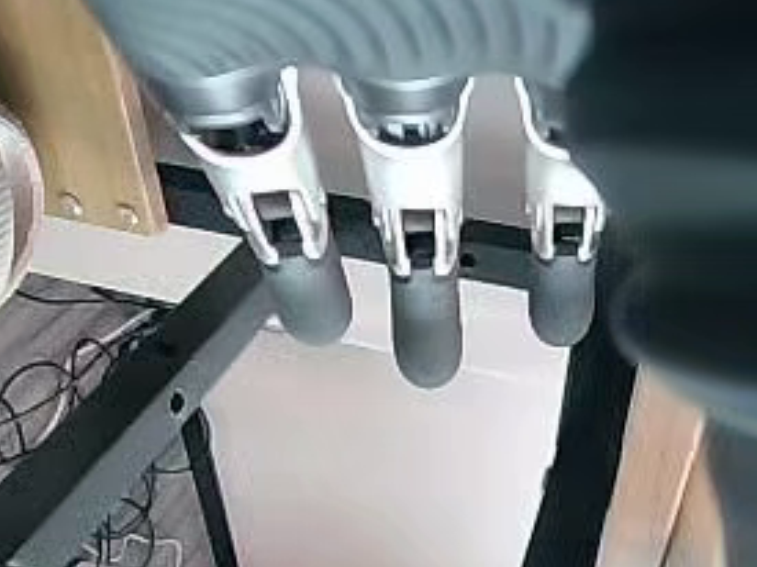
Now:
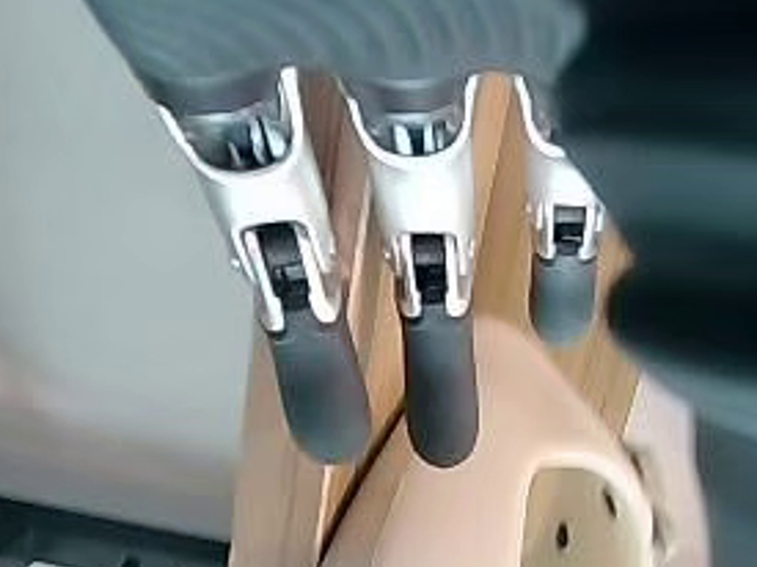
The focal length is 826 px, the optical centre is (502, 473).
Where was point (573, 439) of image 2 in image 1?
out of view
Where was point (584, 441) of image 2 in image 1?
out of view
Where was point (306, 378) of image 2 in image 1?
moved
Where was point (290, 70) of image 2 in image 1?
on the gripper
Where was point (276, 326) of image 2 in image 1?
moved
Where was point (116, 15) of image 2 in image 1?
on the gripper
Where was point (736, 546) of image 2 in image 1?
on the gripper
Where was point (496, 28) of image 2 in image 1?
on the gripper
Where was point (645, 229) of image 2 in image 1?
on the gripper
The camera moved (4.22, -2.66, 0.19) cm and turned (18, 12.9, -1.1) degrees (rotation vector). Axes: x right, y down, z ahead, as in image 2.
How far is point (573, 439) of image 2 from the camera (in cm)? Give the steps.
In image 1: out of view, so can't triangulate
Depth ~ 16.7 cm
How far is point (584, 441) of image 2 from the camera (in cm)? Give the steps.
In image 1: out of view, so can't triangulate
Depth ~ 17.1 cm
